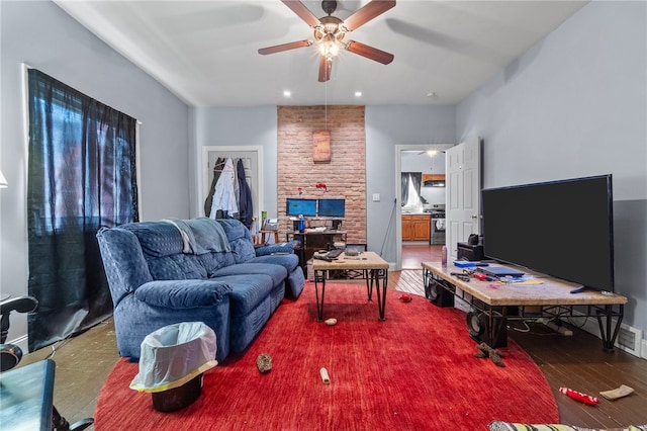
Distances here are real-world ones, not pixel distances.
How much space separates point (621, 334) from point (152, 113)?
5383mm

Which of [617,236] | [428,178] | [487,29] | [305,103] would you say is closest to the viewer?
[617,236]

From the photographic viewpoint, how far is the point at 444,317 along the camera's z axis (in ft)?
8.82

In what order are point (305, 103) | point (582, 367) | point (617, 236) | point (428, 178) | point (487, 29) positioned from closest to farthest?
point (582, 367)
point (617, 236)
point (487, 29)
point (305, 103)
point (428, 178)

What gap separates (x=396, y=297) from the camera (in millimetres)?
3285

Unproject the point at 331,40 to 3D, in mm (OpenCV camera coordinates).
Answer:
(66, -1510, 2426)

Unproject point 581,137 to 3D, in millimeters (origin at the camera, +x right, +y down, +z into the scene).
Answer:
(2297, -697, 2492)

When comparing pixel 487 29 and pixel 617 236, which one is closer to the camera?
pixel 617 236

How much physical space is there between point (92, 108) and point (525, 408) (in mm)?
4028

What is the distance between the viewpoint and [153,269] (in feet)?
6.91

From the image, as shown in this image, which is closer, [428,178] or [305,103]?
[305,103]

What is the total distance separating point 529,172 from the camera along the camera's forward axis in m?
3.16

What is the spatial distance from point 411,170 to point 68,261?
27.0 ft

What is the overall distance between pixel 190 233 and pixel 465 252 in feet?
10.2

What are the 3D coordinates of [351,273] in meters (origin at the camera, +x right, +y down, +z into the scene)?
(0.43, 0.90, 4.32)

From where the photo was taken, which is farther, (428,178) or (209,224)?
(428,178)

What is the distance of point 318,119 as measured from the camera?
488cm

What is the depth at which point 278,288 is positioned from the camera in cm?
289

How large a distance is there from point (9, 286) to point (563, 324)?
14.6ft

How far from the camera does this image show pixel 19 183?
2096 millimetres

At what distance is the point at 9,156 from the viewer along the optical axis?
2039 mm

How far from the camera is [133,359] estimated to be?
194 centimetres

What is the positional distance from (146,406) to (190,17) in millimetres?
3031
